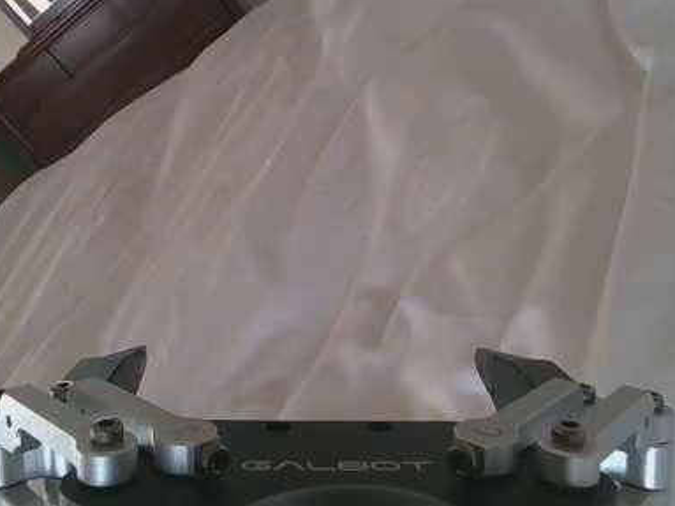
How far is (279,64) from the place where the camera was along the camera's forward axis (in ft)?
3.026

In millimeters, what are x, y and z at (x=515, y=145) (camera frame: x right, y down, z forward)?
(108, -66, 426)

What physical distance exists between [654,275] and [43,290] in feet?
2.316

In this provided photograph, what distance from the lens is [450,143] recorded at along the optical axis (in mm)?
473

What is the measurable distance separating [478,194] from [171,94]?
100.0 cm

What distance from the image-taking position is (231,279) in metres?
0.527

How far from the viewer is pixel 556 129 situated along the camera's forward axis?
1.354ft

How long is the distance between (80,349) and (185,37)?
8.088 feet

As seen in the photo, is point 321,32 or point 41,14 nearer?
point 321,32

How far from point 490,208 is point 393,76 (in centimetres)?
25.2

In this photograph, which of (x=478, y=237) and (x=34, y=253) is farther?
(x=34, y=253)

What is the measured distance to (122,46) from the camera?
279.7 centimetres

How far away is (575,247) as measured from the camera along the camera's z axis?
1.066 feet

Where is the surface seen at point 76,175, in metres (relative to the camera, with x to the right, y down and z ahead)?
(-0.464, -0.137, 1.188)

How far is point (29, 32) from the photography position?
3089 mm

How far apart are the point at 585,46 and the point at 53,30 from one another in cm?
275.4

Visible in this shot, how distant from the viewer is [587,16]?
497mm

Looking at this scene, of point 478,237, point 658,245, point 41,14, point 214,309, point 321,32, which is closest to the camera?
point 658,245

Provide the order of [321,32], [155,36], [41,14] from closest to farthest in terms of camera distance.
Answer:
1. [321,32]
2. [155,36]
3. [41,14]

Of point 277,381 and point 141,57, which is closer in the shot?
point 277,381

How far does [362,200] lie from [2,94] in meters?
2.825

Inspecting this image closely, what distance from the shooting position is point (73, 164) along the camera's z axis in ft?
4.277

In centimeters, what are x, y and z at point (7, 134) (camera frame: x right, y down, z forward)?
(-155.5, -55.5, 310.5)
